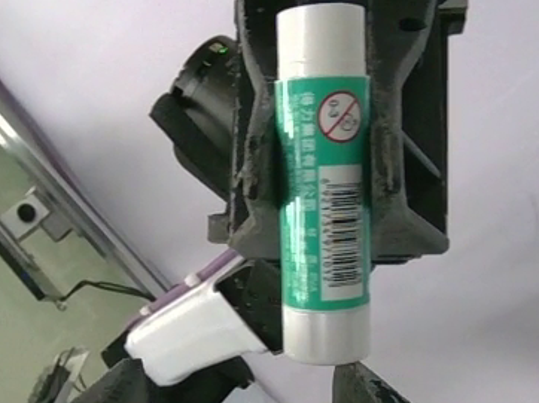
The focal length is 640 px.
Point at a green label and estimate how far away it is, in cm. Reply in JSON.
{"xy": [320, 101], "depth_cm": 12.4}
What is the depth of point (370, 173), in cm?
13.0
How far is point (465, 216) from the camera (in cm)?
67.5
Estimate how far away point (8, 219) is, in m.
0.77
